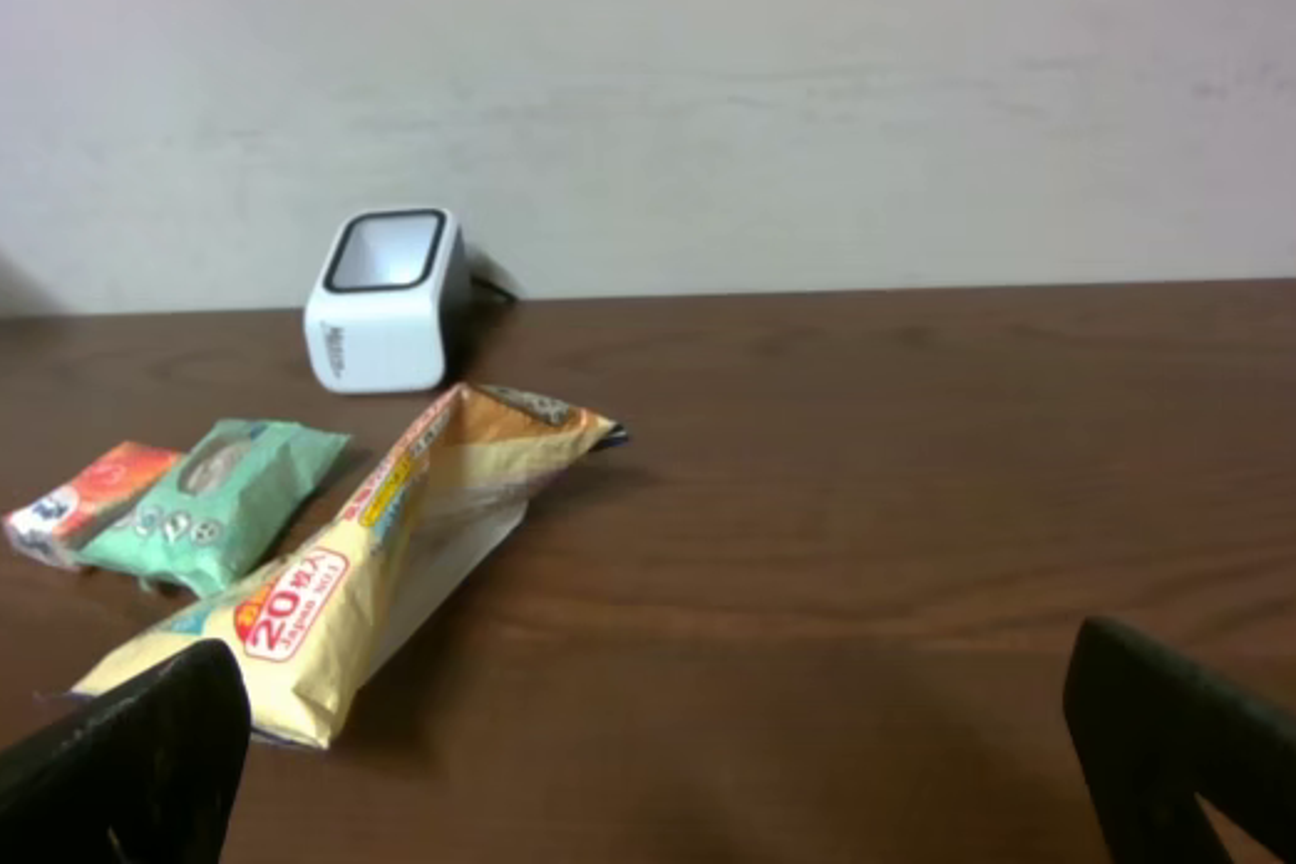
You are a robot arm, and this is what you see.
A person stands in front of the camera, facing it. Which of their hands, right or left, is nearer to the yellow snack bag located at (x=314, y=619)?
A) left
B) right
B
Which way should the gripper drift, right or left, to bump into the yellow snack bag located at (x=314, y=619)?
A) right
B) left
B
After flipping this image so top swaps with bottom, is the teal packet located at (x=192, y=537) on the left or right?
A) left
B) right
A
